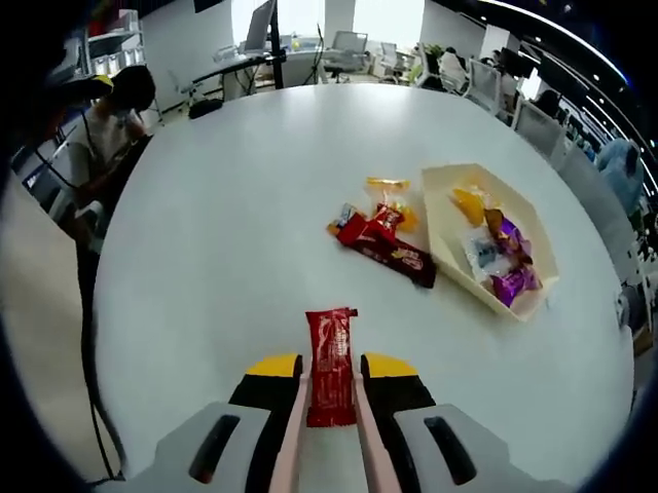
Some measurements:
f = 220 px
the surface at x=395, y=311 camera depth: 0.171 m.
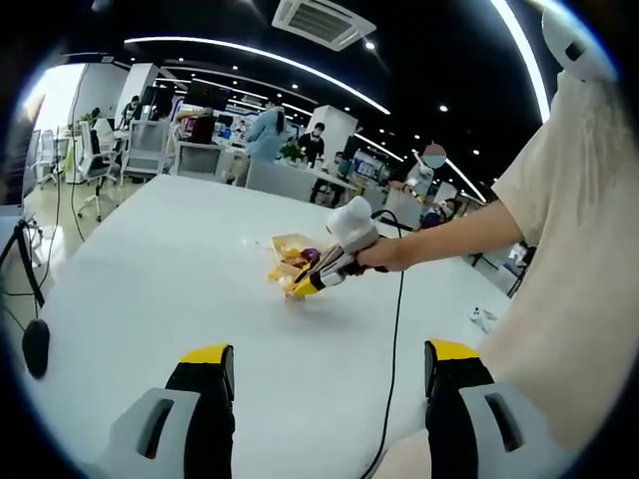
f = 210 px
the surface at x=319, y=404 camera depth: 0.240 m.
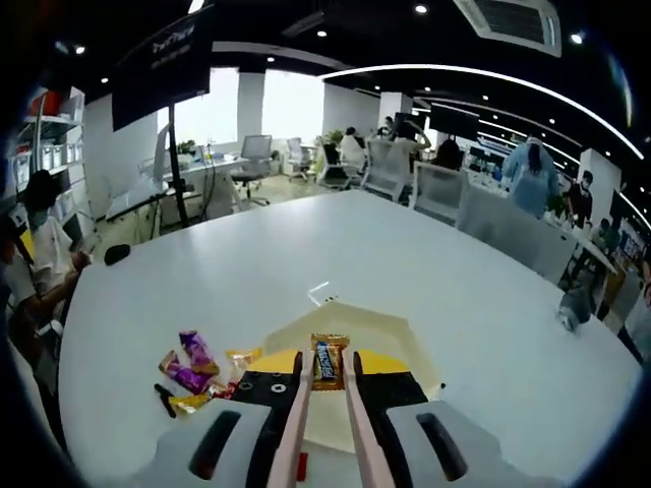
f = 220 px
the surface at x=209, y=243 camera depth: 0.496 m.
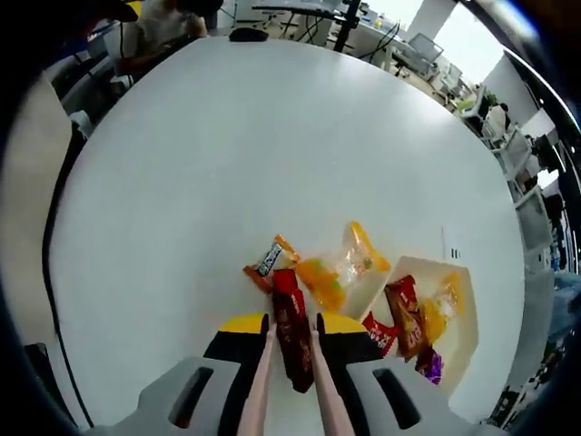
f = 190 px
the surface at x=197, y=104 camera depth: 0.198 m.
